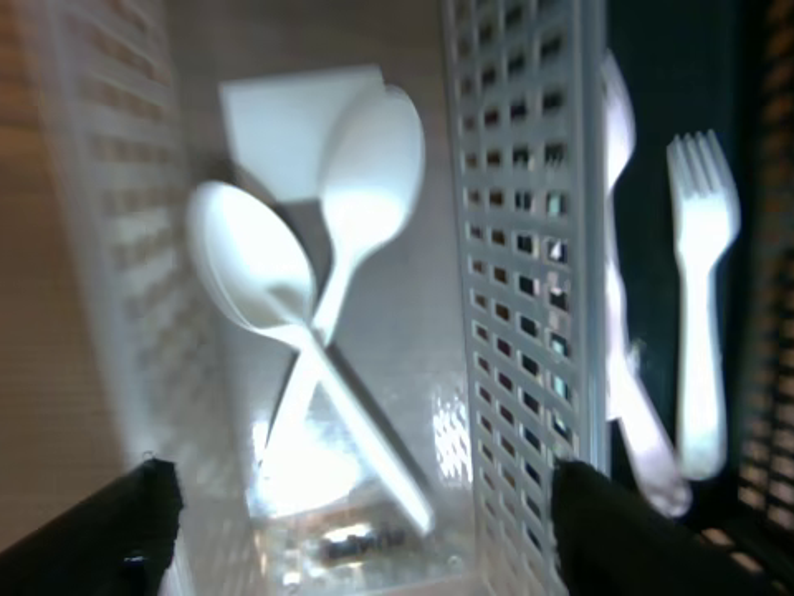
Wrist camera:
Question: What's the move from fingertips to the white fork at x=707, y=212, per gripper axis? Roughly is fine.
Answer: 150mm to the right, then 5mm up, then 152mm forward

Question: State the lateral offset of the spoon at x=250, y=259 with respect to the gripper tips. Roughly is fine.
Answer: 42mm to the left

Question: What advance is still needed to bring the fingertips level with the spoon at x=250, y=259? Roughly is fine.
Answer: about 123mm

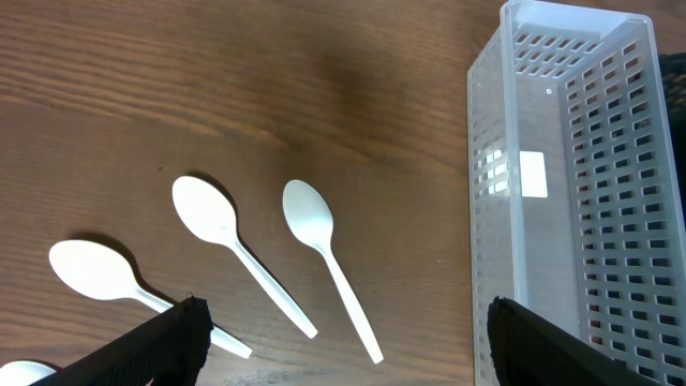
Question: State the lateral offset of the spoon at x=306, y=209 with respect to the gripper tips. Roughly is fine.
Answer: 34mm to the left

Question: What advance is still needed to bring the fingertips level with the spoon at x=306, y=209? Roughly is fine.
Answer: about 194mm

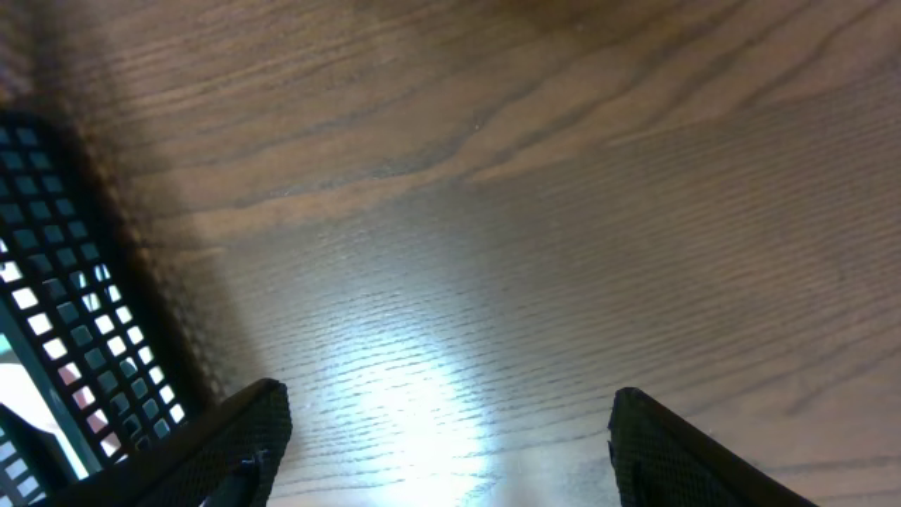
Question: State the lateral offset of the black basket at x=89, y=330 with respect to the gripper tips. Roughly is fine.
Answer: 172mm to the left

Question: What advance is still needed to bring the fingertips level with the black basket at x=89, y=330? Roughly is fine.
Answer: about 108mm

